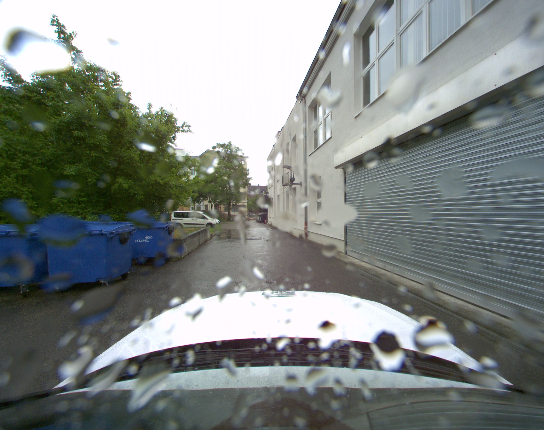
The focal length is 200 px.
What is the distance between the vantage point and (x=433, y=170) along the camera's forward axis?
4070 mm

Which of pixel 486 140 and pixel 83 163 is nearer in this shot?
pixel 486 140

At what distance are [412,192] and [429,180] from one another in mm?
529

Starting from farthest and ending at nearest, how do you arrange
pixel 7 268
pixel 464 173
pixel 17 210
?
pixel 17 210, pixel 7 268, pixel 464 173

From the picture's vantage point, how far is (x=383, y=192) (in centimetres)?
554

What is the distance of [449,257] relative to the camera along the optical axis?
3806 mm

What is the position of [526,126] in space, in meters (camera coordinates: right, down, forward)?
(3.38, -1.17, 2.75)

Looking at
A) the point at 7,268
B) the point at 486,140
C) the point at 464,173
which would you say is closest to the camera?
the point at 486,140

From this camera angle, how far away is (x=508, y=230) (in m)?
2.98

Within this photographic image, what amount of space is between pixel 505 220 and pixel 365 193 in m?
3.47

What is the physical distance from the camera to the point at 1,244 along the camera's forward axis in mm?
3811

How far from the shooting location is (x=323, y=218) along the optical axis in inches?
373

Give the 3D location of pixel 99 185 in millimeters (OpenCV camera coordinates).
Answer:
(-8281, -1309, 9563)

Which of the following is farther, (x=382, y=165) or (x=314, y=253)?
(x=314, y=253)

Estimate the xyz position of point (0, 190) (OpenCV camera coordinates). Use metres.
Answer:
(-8.81, -0.73, 6.51)

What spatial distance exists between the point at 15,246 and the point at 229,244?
278 inches

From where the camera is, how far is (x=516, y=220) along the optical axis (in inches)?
113

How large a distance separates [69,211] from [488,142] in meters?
11.7

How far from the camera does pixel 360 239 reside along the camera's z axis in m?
6.62

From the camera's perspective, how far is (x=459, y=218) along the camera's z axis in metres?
3.62

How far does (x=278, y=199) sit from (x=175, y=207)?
1032 centimetres

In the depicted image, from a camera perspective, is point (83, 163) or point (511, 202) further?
point (83, 163)

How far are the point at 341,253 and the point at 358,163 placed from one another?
332 cm
